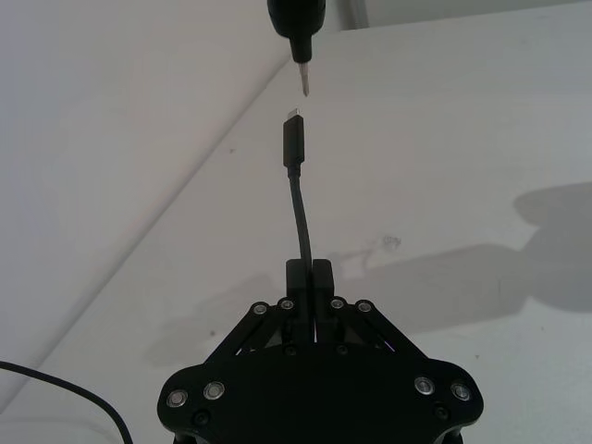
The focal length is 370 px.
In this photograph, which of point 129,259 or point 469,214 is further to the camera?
point 129,259

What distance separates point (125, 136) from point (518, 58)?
0.52 m

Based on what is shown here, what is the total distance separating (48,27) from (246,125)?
10.91 inches

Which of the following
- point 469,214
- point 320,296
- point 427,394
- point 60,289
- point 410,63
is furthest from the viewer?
point 410,63

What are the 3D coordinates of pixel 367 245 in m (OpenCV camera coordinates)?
(0.069, 0.021, 0.349)

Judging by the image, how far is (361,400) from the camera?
3.97 inches

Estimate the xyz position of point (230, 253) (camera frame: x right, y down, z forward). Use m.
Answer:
(-0.071, 0.033, 0.401)

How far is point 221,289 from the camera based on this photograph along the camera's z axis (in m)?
0.37

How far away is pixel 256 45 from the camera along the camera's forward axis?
636 mm

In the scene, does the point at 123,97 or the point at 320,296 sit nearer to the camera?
the point at 320,296

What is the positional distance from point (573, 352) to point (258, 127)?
46.9cm

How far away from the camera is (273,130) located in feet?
1.78

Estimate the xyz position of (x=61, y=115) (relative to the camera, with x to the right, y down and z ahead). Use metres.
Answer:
(-0.253, -0.118, 0.391)

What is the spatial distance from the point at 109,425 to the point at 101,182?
26.9cm

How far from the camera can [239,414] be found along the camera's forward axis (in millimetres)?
97

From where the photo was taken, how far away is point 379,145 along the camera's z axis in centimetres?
43.9

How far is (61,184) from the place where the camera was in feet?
1.30

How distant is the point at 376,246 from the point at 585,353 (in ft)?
0.56

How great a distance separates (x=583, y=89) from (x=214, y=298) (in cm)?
45.8

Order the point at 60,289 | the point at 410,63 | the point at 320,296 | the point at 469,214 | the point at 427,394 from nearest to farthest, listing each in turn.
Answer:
the point at 427,394
the point at 320,296
the point at 469,214
the point at 60,289
the point at 410,63

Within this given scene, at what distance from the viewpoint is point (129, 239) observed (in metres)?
0.48

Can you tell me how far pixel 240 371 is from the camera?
110 millimetres
